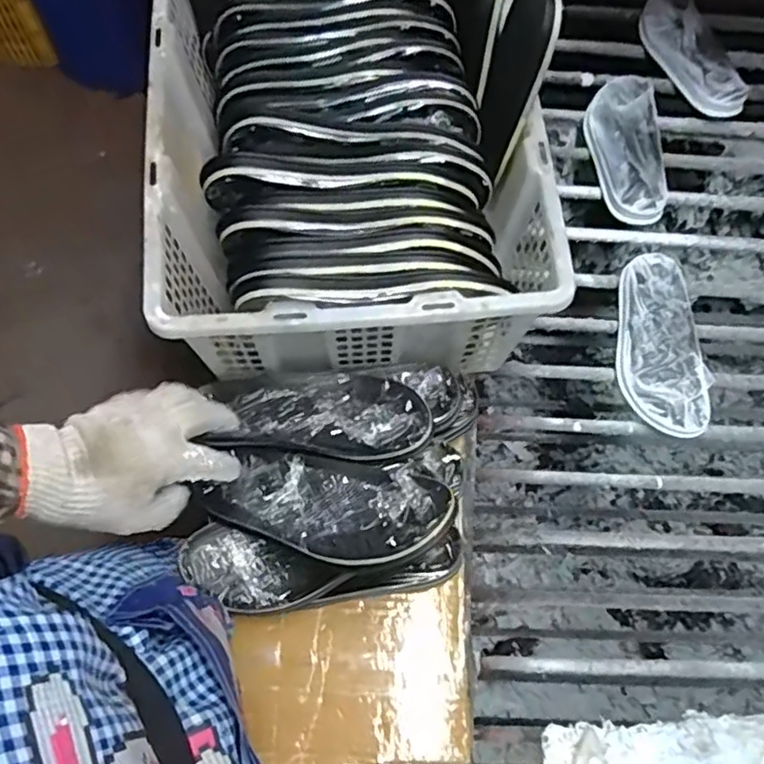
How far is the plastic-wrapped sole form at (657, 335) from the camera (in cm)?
73.0
